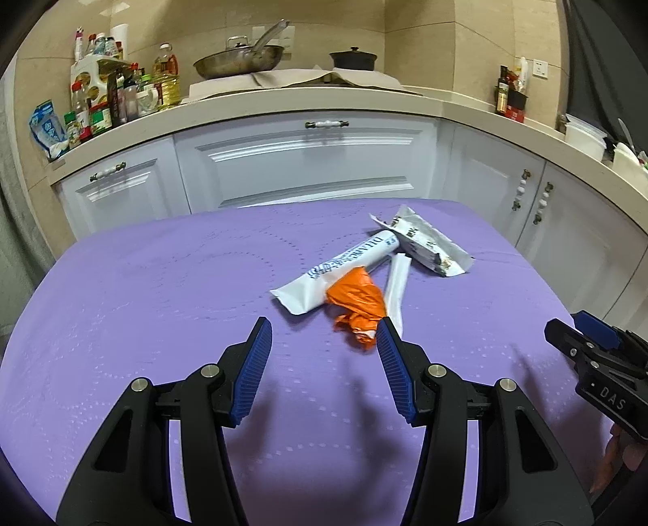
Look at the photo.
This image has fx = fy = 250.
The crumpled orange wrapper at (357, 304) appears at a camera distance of 179 mm.
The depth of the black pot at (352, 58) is 698 mm.
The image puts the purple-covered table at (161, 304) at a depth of 212 mm.
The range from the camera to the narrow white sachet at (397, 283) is 223 mm.
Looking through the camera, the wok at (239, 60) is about 544 mm away.
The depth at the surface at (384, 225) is 267 mm.
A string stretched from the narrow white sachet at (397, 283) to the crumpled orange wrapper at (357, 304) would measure 62 mm.
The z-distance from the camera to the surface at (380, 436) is 130 mm.
